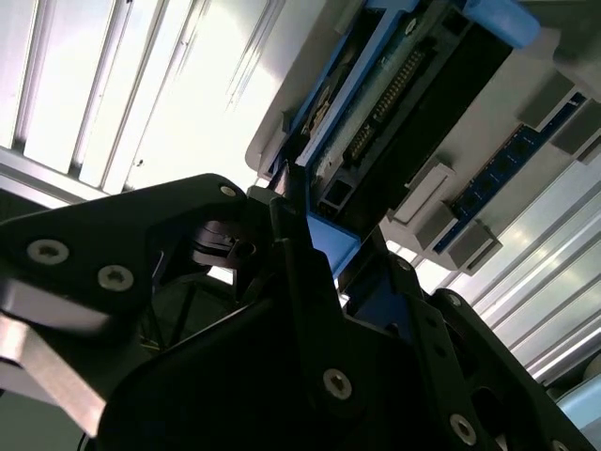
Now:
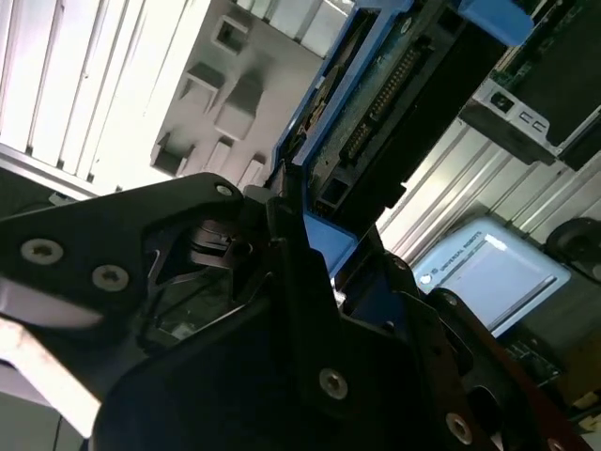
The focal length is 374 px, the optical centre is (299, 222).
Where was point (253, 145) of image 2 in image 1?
hidden
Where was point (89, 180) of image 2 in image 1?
hidden
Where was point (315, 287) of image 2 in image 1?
on the gripper
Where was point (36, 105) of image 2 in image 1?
[30, 58]
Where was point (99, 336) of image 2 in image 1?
on the gripper
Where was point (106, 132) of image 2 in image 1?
[162, 111]
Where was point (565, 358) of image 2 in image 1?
out of view
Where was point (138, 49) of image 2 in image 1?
out of view
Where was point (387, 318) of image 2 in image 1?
on the gripper
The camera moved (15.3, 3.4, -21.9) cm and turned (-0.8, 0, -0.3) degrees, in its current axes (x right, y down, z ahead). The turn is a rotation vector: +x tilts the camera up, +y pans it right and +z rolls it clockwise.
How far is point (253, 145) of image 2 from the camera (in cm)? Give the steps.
Match in image 1: hidden, so can't triangulate
Depth by eye: about 47.3 cm
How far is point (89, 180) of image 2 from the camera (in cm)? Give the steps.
Match in image 1: hidden, so can't triangulate
Depth by eye: about 51.2 cm
